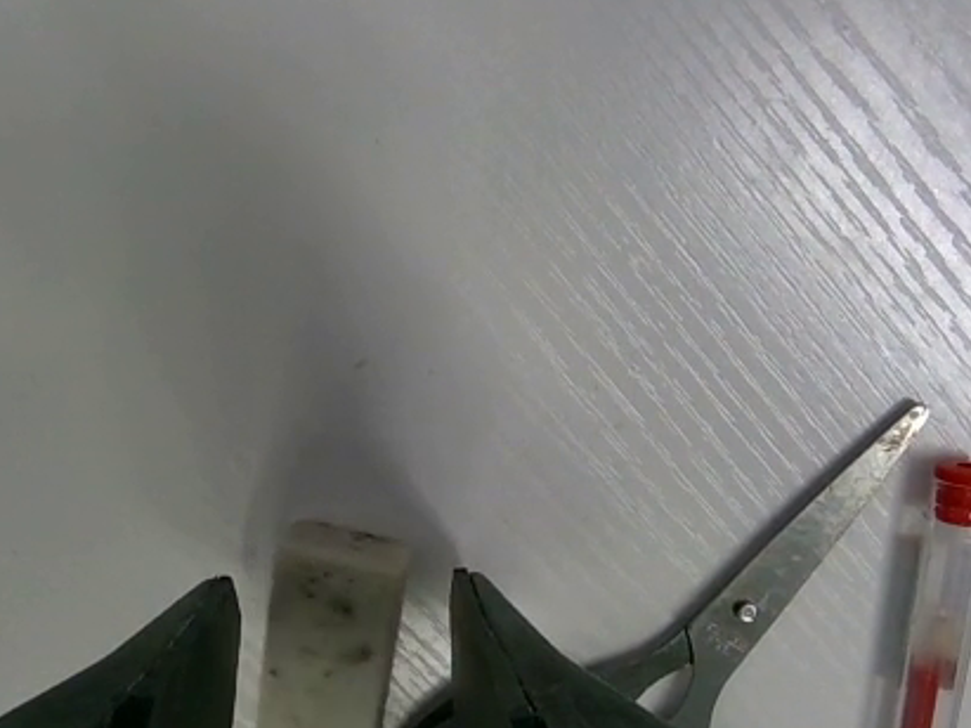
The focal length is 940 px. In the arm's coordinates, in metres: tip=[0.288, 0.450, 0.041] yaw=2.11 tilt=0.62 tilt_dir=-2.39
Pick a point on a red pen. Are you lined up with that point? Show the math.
Red pen: at (962, 525)
Going straight down, the gripper lands at: (342, 593)
Gap right in the image ≈ 0.091 m
Gap up in the image ≈ 0.013 m
Image right, in the arm's axes = (cos(yaw), sin(yaw)) = (cos(2.11), sin(2.11)) = (-0.513, 0.858)
Image up, in the arm's axes = (-sin(yaw), cos(yaw)) = (-0.858, -0.513)
Move = gap right * image right + gap up * image up = 0.091 * (-0.513, 0.858) + 0.013 * (-0.858, -0.513) = (-0.058, 0.071) m
Goal = tip + move = (0.288, 0.450) + (-0.058, 0.071) = (0.230, 0.521) m
Length of the move = sqrt((-0.058)^2 + 0.071^2) = 0.092 m
Lined up (within 0.02 m)? 0.092 >= 0.02, so no
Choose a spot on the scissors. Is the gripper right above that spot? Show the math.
Scissors: at (714, 641)
Going straight down, the gripper lands at: (342, 593)
Gap right in the image ≈ 0.058 m
Gap up in the image ≈ -0.009 m
Image right, in the arm's axes = (cos(yaw), sin(yaw)) = (cos(2.11), sin(2.11)) = (-0.513, 0.858)
Image up, in the arm's axes = (-sin(yaw), cos(yaw)) = (-0.858, -0.513)
Move = gap right * image right + gap up * image up = 0.058 * (-0.513, 0.858) + (-0.009) * (-0.858, -0.513) = (-0.022, 0.054) m
Goal = tip + move = (0.288, 0.450) + (-0.022, 0.054) = (0.266, 0.504) m
Length of the move = sqrt((-0.022)^2 + 0.054^2) = 0.058 m
Lined up (within 0.02 m)? 0.058 >= 0.02, so no
